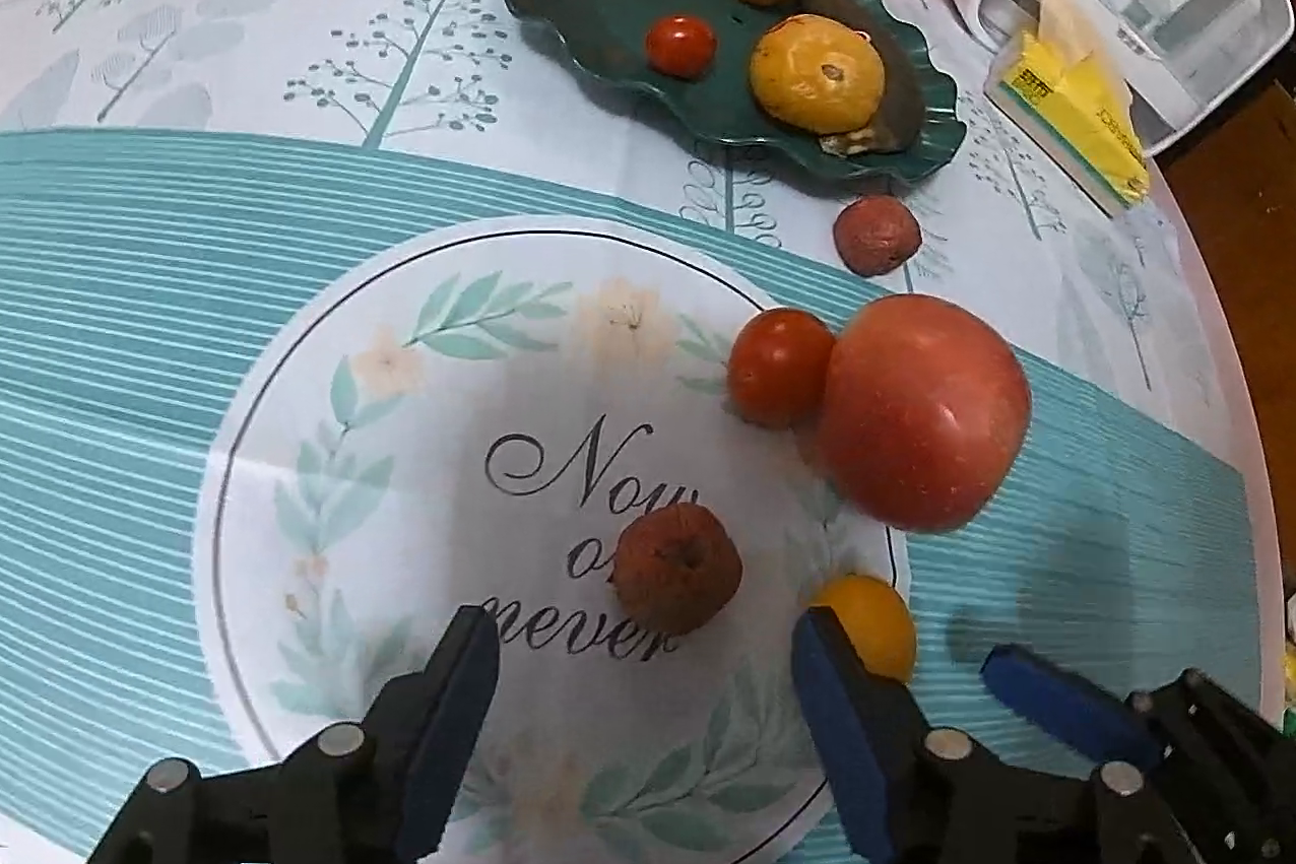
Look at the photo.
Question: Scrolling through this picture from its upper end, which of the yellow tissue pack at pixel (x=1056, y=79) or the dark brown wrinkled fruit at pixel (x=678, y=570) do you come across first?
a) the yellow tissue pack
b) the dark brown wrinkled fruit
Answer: a

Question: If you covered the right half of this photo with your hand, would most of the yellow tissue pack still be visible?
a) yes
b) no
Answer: b

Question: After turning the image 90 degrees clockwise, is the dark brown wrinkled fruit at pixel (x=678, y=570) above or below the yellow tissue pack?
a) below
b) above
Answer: b

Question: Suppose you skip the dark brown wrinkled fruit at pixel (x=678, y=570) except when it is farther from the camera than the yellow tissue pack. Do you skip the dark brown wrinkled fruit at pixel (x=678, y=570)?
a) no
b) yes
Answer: b

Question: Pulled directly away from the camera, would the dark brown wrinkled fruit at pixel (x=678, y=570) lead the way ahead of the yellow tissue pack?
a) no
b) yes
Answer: a

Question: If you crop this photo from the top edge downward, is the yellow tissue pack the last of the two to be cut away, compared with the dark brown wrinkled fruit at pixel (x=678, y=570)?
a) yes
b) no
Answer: b

